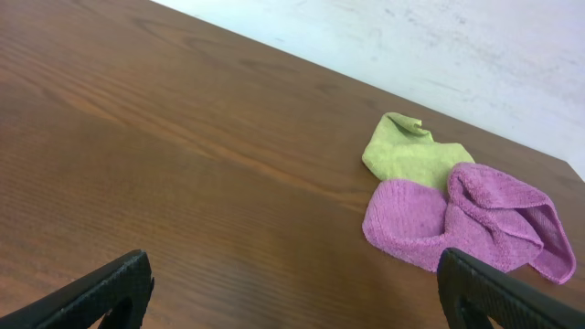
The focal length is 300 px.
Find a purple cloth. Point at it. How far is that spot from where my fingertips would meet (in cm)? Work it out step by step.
Where the fingertips would meet: at (289, 272), depth: about 9.5 cm
Purple cloth: at (496, 222), depth: about 31.7 cm
Forward = object depth - fingertip depth = 31.7 - 9.5 = 22.2 cm
Right of the fingertips: about 22.4 cm
Down from the fingertips: about 2.9 cm
Total distance = sqrt(forward^2 + right^2 + down^2) = sqrt(22.2^2 + 22.4^2 + 2.9^2) = 31.7 cm
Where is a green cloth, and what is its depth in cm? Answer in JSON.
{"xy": [405, 155], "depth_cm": 38.4}
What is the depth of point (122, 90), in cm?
35.7
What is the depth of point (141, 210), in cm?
25.3
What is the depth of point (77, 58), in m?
0.37
